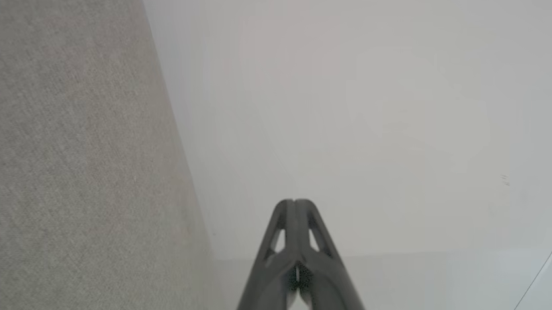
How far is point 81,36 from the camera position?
0.790 ft

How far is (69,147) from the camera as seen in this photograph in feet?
0.72

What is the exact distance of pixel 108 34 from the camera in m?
0.28

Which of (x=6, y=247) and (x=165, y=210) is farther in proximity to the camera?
(x=165, y=210)

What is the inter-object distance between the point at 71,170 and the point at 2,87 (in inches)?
2.58

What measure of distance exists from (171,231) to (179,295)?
0.279 feet

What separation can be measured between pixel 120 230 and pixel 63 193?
74 mm

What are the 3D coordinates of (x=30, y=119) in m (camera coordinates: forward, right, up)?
(0.190, -0.139, 0.020)

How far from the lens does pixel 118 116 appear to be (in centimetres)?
28.6

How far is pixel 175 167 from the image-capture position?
1.366 ft

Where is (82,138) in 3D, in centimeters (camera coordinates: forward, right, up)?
(23.5, -13.5, 1.2)

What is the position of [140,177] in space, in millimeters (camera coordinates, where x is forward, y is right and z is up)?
(320, -129, -21)

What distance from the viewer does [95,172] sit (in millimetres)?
248

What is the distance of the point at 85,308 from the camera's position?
229mm

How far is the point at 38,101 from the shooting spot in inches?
7.78

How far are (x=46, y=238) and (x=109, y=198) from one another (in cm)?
6.8

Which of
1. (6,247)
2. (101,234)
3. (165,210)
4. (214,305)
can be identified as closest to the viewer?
(6,247)

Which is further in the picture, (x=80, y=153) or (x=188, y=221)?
(x=188, y=221)

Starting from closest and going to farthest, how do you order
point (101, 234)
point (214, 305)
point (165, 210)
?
point (101, 234) < point (165, 210) < point (214, 305)

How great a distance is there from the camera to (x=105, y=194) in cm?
25.9

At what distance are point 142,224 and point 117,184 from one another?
5.8 cm

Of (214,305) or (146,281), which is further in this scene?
(214,305)

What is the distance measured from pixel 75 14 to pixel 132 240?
18.5cm
